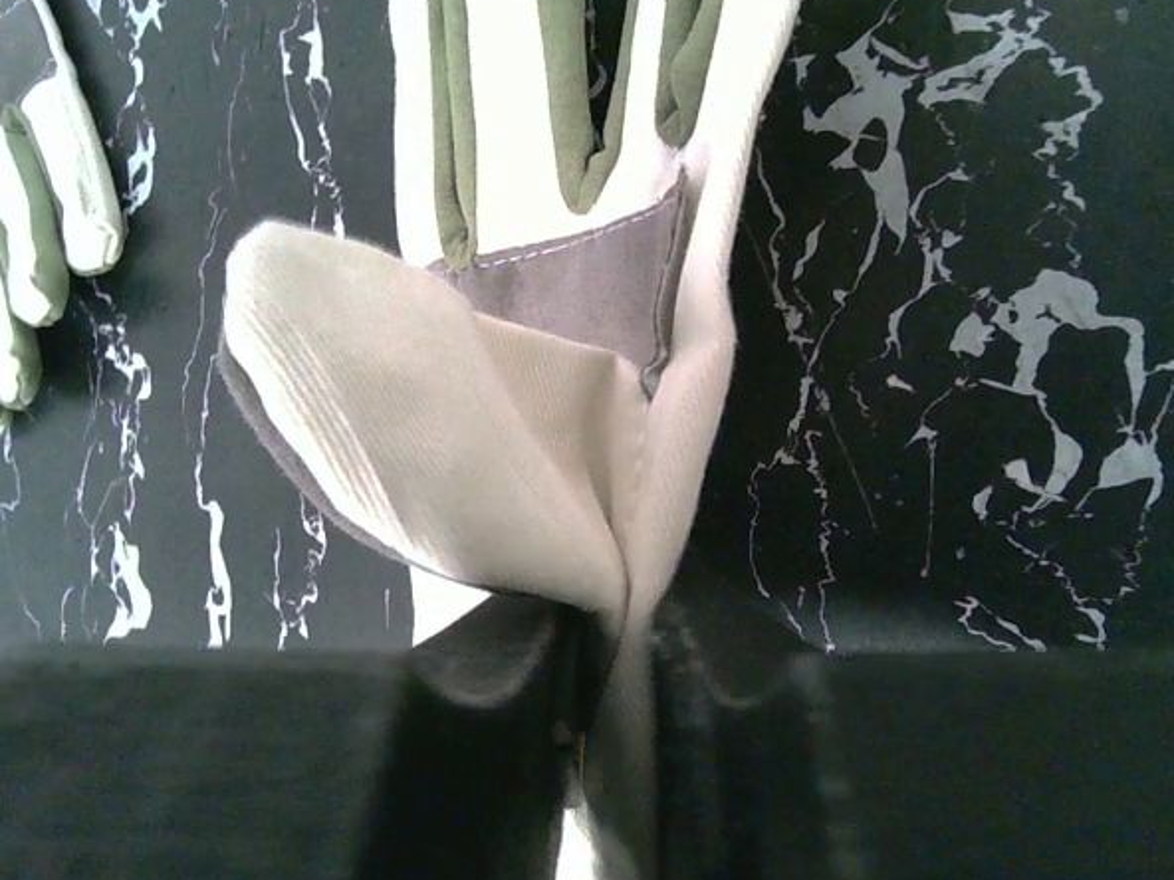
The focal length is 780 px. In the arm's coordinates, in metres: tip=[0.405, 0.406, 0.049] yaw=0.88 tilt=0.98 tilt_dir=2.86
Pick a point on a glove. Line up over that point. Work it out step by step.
Glove: pixel (60, 205)
Going straight down, the gripper lands at: (685, 512)
Gap right in the image ≈ -0.238 m
Gap up in the image ≈ 0.096 m
Image right, in the arm's axes = (cos(yaw), sin(yaw)) = (cos(0.88), sin(0.88)) = (0.637, 0.771)
Image up, in the arm's axes = (-sin(yaw), cos(yaw)) = (-0.771, 0.637)
Move = gap right × image right + gap up × image up = -0.238 × (0.637, 0.771) + 0.096 × (-0.771, 0.637) = (-0.226, -0.122) m
Target = tip + move = (0.405, 0.406) + (-0.226, -0.122) = (0.179, 0.284) m
Distance to move = √((-0.226)² + (-0.122)²) = 0.257 m
Lined up already (within 0.02 m)? 0.257 ≥ 0.02, so no
